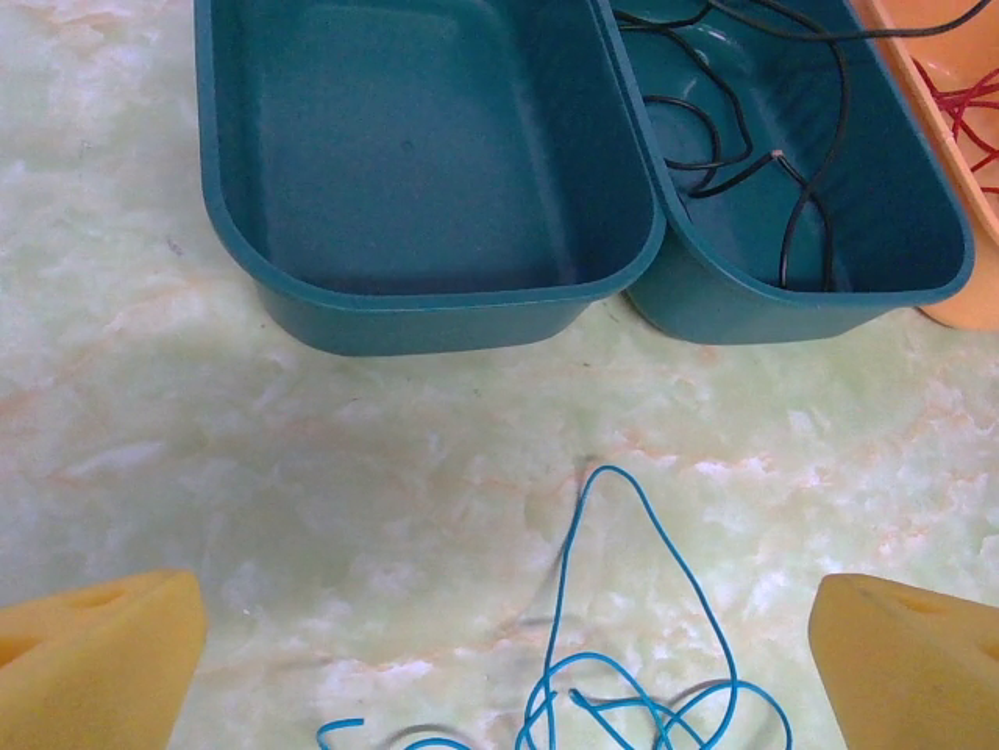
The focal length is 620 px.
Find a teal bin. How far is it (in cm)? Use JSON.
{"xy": [431, 178], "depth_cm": 29.0}
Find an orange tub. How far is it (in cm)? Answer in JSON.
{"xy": [956, 58], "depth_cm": 43.2}
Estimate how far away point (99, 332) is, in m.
0.227
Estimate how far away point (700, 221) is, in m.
0.322
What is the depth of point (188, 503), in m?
0.212
